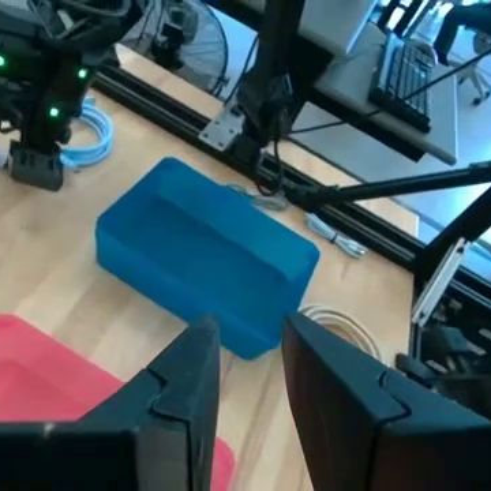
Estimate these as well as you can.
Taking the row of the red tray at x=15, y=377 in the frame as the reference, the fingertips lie above it.
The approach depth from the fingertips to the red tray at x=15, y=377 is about 10.3 inches.
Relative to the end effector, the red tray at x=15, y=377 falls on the left.
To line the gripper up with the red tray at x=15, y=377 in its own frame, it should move 7.8 inches to the left and 8.1 inches down.
